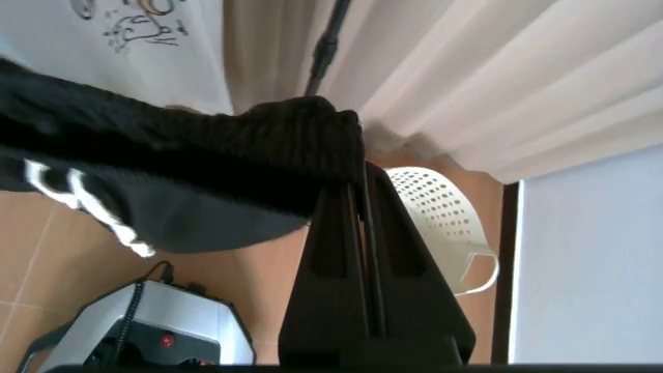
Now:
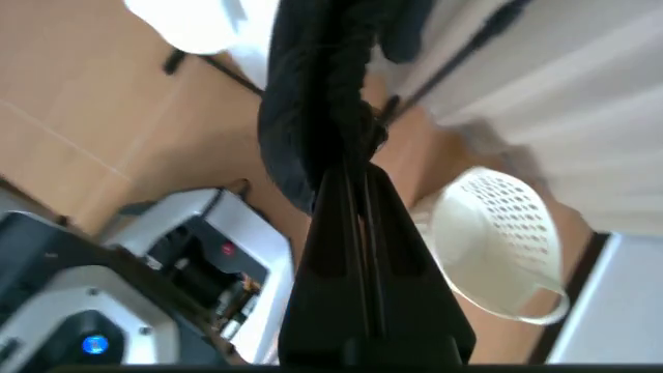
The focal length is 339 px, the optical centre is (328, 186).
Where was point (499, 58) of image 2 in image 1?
[361, 69]
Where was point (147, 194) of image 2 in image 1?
[63, 315]
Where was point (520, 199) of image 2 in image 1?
[430, 182]
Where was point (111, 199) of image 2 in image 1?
[21, 337]
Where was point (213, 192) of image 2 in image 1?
[133, 287]
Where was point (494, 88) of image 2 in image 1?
[368, 95]
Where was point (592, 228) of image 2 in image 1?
[501, 182]
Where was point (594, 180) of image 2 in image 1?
[484, 144]
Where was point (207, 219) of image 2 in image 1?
[135, 318]
